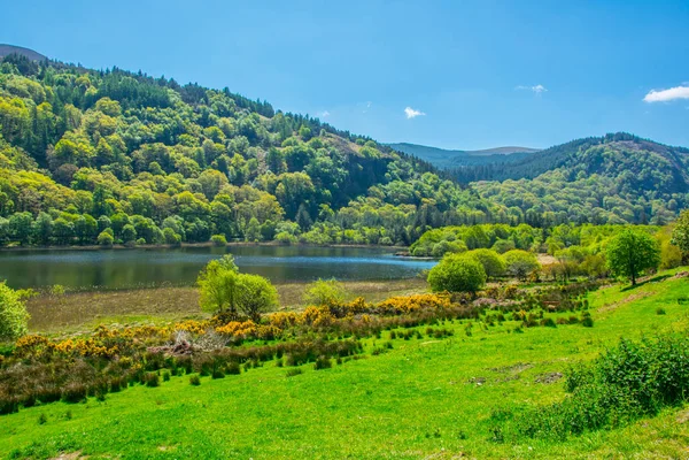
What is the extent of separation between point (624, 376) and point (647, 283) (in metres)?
35.1

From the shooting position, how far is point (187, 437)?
1427 cm

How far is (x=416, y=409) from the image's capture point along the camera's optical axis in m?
15.1

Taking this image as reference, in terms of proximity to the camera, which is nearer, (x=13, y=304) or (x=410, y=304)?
(x=13, y=304)

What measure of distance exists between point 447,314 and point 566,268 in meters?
45.4

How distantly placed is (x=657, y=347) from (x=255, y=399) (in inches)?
591

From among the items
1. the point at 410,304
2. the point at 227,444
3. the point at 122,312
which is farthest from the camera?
the point at 122,312

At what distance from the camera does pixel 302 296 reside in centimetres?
6494

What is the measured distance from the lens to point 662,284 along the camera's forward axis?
35188mm

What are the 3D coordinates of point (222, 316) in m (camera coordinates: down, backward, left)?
(8.70, -41.41, 12.27)

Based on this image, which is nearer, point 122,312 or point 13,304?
point 13,304

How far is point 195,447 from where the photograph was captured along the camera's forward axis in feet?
43.7

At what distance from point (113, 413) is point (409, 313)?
93.5 ft

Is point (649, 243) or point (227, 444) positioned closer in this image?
point (227, 444)

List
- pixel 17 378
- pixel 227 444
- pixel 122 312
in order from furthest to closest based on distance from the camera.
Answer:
pixel 122 312
pixel 17 378
pixel 227 444

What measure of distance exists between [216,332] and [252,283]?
32.9 ft

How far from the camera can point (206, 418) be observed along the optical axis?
16219 mm

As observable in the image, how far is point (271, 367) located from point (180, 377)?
5.36 m

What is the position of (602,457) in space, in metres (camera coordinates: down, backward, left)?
(4.65, -8.47, -5.29)

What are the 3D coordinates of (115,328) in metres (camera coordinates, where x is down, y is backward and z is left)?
(10.33, -43.44, 24.11)

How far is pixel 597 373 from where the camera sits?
44.4 feet

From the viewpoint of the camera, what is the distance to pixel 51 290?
64.1 metres

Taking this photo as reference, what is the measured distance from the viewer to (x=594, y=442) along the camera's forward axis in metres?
9.37
